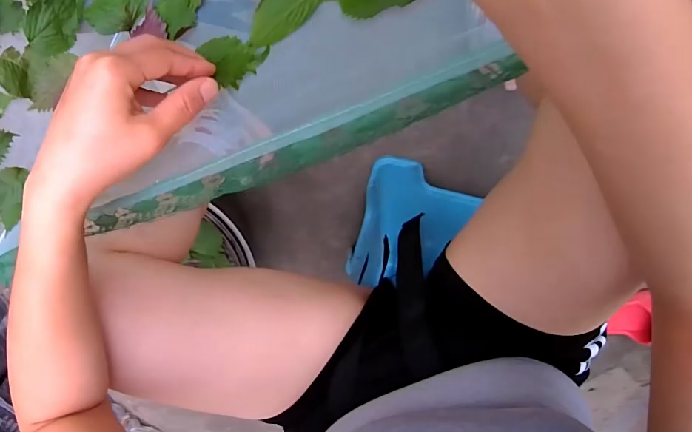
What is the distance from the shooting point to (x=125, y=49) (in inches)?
9.40

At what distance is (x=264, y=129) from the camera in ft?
0.860

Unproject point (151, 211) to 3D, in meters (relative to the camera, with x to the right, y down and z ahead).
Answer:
(-0.140, -0.002, 0.308)

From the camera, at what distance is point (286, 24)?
0.969ft

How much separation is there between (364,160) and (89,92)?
23.67 inches

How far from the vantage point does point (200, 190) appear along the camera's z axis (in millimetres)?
289

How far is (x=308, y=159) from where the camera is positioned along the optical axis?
0.262 meters

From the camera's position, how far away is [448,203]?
68.7 centimetres

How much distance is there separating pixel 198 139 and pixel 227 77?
0.050 metres

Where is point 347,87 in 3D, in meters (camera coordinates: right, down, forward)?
(0.002, -0.070, 0.244)

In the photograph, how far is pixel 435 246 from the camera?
59.9 centimetres

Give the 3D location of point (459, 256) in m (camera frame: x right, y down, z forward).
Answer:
(0.118, 0.043, 0.456)

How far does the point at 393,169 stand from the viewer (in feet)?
2.520

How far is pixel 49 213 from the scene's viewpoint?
0.229 m
